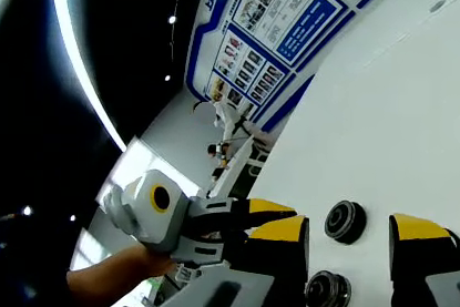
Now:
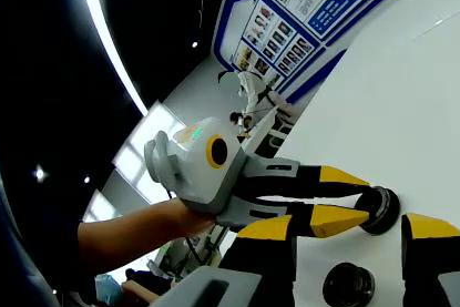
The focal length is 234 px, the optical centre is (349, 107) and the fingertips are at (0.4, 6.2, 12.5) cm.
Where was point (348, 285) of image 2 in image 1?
[327, 290]
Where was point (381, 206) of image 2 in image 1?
[347, 218]
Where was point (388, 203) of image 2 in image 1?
[354, 214]
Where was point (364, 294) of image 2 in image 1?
[341, 298]
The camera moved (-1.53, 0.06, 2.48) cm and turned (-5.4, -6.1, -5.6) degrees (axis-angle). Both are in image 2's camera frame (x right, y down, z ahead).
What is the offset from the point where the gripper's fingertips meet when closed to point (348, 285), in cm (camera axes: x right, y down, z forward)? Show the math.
Same point in image 1: (327, 290)
Lens distortion: too large to triangulate
Depth ≈ 13.7 cm
Right of the camera ≈ 0.0 cm
Down from the camera ≈ 13.3 cm
From the fingertips = (right, down, depth) − fingertips = (0.0, 13.3, 13.7) − (0.4, 6.2, 12.5) = (-0.4, 7.1, 1.2) cm
Is that point where the fingertips would close? no
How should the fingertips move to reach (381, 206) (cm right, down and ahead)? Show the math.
Same point in image 1: (347, 218)
Lens distortion: too large to triangulate
Depth ≈ 18.3 cm
Right of the camera ≈ 2.7 cm
Down from the camera ≈ 8.4 cm
From the fingertips = (right, down, depth) − fingertips = (2.7, 8.4, 18.3) − (0.4, 6.2, 12.5) = (2.3, 2.2, 5.8) cm
Is that point where the fingertips would close? no
